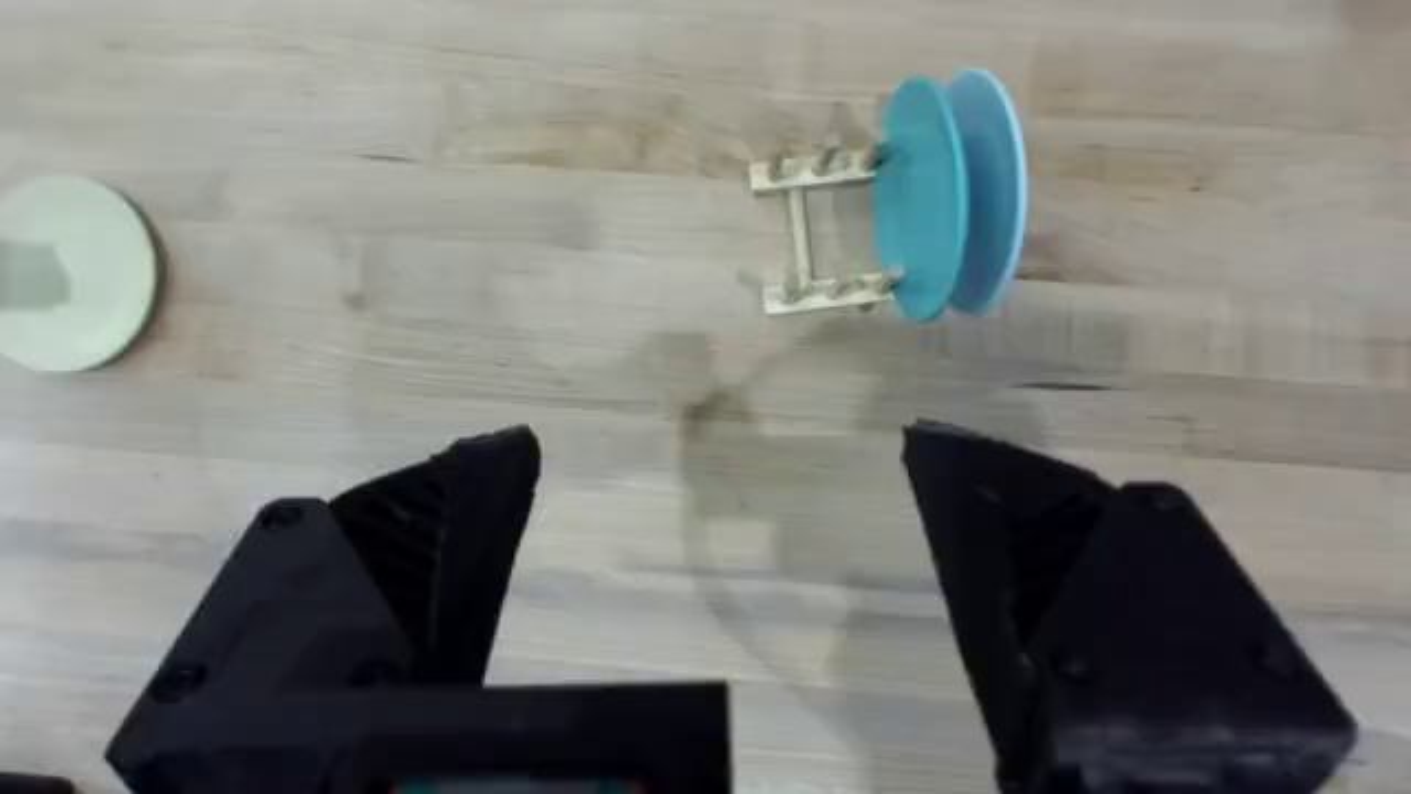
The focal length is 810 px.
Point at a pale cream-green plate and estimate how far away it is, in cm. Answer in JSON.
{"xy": [71, 270], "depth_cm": 47.4}
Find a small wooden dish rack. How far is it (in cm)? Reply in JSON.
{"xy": [821, 232], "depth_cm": 45.4}
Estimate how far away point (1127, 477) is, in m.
0.446
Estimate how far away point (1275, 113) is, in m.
0.443
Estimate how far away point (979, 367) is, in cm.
45.0
